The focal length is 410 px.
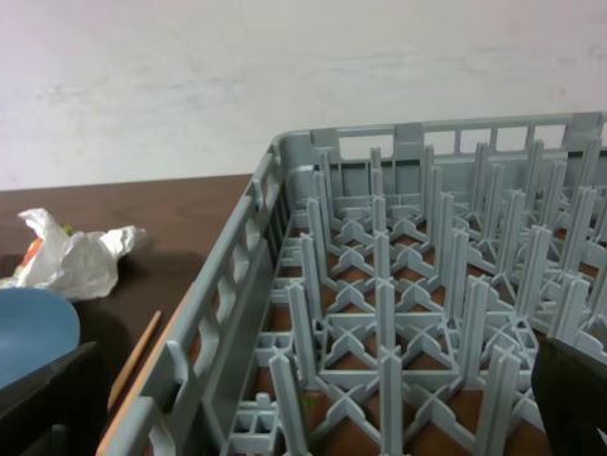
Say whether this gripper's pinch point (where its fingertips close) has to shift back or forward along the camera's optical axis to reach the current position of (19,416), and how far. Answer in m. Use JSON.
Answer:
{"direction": "back", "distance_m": 0.027}

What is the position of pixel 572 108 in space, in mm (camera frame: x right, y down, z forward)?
(369, -164, 539)

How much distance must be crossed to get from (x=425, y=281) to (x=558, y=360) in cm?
26.4

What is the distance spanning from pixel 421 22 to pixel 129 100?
1.365 ft

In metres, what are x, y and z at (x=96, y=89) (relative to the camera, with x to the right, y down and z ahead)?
(-0.293, -0.197, 0.596)

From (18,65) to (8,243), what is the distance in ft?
0.842

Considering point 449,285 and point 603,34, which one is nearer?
point 449,285

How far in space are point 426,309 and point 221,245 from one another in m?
0.172

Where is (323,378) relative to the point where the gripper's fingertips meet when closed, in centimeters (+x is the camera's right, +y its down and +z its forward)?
(0.9, 6.8, 18.5)

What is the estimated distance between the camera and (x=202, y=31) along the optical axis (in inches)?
21.32

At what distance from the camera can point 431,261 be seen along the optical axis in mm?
382

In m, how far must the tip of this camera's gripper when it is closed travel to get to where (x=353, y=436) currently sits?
0.176

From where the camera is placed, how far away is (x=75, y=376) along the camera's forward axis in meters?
0.083

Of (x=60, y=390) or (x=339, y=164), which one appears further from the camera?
(x=339, y=164)

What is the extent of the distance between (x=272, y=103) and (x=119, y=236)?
274 mm

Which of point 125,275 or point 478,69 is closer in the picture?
point 125,275

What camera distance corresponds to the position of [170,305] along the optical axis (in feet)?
1.256

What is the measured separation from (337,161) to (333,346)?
244mm

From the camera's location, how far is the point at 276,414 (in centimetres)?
6.3

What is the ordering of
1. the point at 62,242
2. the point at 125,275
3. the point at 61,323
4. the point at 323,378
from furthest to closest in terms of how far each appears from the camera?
the point at 125,275, the point at 62,242, the point at 61,323, the point at 323,378

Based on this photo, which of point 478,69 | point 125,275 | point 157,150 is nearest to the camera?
point 125,275

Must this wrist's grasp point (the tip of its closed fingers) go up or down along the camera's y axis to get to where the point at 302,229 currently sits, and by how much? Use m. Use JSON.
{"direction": "up", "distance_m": 0.032}

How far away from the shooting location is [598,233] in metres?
0.372

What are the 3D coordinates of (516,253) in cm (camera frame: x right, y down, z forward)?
(18.1, 2.2, 33.7)

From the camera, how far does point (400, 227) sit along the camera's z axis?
16.62 inches

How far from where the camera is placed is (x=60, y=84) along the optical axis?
59.8 cm

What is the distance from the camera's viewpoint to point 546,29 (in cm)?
49.6
